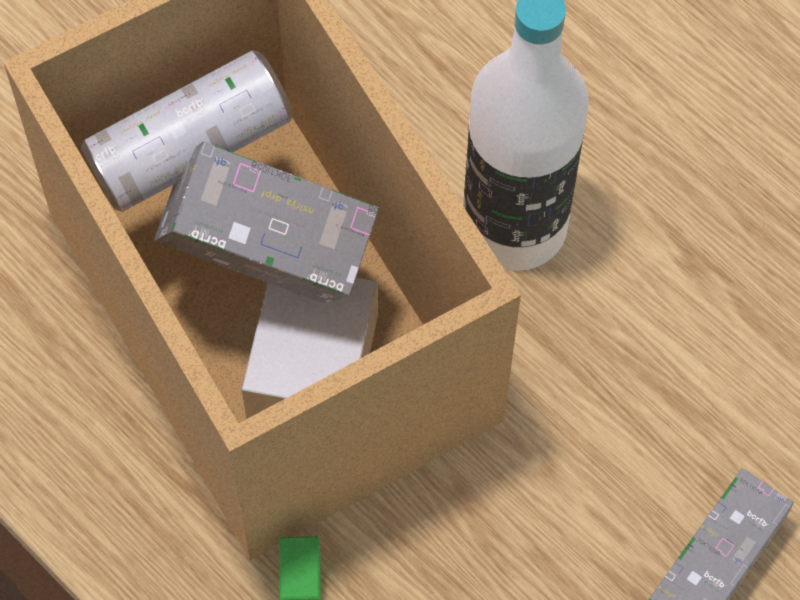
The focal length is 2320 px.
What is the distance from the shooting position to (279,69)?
1.638 m

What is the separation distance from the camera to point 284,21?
61.57 inches

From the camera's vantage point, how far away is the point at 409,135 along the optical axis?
1442mm

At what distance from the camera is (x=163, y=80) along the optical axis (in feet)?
5.127

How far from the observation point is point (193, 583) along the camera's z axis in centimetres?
155.5

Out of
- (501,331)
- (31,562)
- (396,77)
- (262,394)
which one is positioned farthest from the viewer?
(31,562)

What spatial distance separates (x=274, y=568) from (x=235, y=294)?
0.202 meters

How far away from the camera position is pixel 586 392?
161.1 cm

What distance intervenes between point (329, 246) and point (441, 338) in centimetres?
13.5

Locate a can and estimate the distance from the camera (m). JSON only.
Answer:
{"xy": [182, 125], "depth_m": 1.498}

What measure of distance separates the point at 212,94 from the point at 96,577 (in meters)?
0.335

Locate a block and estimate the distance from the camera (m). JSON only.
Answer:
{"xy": [300, 568], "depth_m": 1.517}

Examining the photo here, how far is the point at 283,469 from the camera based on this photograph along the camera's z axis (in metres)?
1.439

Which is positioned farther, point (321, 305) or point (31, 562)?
point (31, 562)

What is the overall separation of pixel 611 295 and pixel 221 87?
328mm

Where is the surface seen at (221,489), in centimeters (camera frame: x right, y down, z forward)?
(-11.6, 12.3, 150.7)

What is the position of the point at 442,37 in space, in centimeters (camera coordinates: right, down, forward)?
(3.2, -19.5, 172.2)

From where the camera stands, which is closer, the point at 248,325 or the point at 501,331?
the point at 501,331

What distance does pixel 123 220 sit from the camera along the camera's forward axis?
1.658 metres
